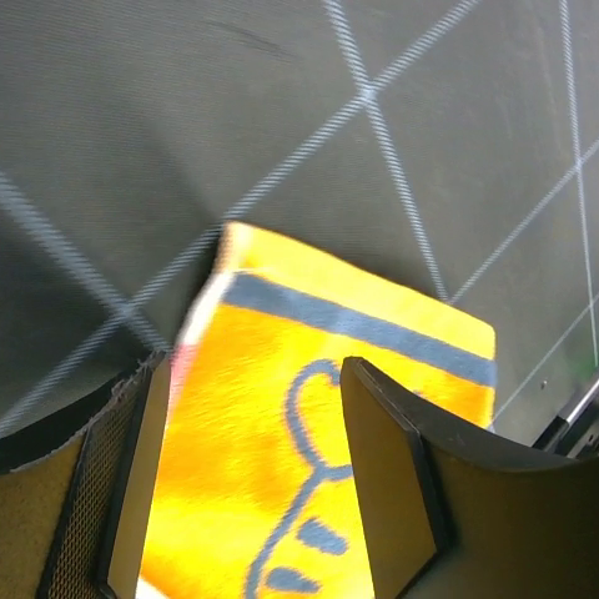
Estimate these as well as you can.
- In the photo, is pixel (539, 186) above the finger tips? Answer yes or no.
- Yes
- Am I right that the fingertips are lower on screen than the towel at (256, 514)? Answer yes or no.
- No
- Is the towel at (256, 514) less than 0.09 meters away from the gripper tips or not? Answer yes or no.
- Yes
